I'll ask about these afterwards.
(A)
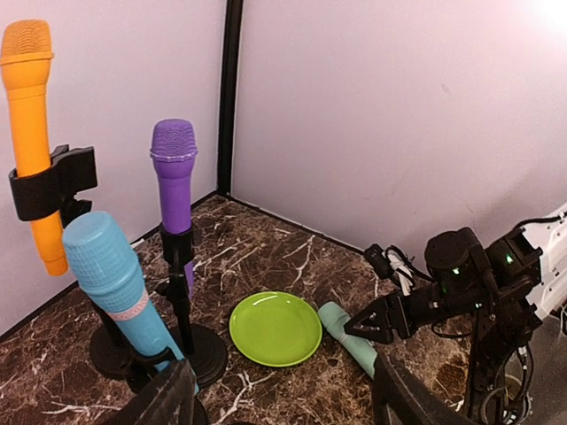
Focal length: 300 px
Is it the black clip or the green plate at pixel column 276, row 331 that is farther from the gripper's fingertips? the green plate
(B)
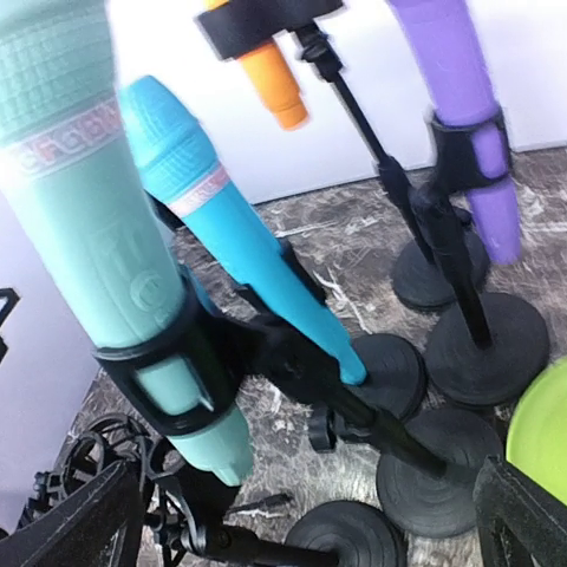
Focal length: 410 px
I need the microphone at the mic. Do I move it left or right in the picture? left
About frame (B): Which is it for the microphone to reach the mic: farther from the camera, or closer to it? closer
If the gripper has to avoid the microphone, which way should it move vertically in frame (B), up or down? down
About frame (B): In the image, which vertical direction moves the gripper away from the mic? down
